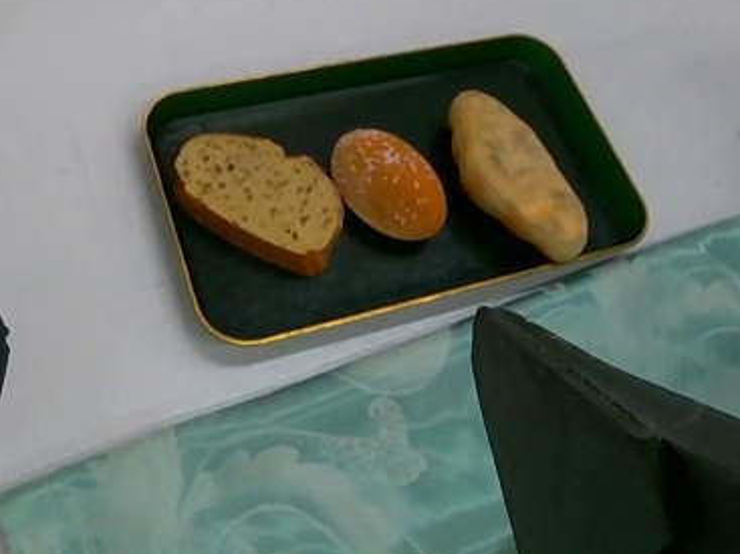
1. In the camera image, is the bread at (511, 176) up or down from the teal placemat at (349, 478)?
Up
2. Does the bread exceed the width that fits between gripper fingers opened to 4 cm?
Yes
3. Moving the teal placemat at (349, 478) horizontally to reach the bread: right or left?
Right
